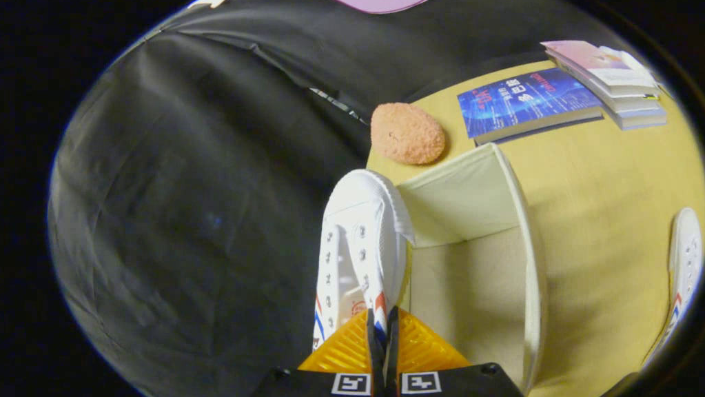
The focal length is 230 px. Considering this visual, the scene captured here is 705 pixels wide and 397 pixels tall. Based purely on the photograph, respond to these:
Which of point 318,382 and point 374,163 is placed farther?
point 374,163

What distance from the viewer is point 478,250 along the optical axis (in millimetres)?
260

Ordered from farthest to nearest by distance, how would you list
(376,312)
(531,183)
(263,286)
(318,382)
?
1. (263,286)
2. (531,183)
3. (376,312)
4. (318,382)

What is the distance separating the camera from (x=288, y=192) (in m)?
0.608

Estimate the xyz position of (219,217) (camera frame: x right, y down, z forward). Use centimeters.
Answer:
(-32.2, 4.0, 47.6)

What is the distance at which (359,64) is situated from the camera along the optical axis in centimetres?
64.1

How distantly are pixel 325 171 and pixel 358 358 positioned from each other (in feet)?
2.207

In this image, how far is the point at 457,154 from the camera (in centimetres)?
40.2

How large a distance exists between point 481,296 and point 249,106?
760 mm

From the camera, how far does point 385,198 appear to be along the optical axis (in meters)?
0.154

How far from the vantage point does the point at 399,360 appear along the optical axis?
2.82 inches

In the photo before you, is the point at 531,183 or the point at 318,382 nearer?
the point at 318,382

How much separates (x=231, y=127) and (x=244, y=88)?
177 mm

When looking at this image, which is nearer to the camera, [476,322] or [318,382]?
[318,382]

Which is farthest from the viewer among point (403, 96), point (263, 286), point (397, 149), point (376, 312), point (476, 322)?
point (403, 96)

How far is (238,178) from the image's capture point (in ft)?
1.737

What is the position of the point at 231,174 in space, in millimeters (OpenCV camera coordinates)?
(-310, -80, 521)

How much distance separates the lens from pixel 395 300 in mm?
123

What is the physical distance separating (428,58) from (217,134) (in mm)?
676

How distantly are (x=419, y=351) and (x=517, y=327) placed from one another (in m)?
0.201

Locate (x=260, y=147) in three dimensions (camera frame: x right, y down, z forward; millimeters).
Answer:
(-261, -167, 587)

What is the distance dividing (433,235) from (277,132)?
22.20 inches

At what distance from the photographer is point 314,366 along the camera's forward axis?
0.233 ft
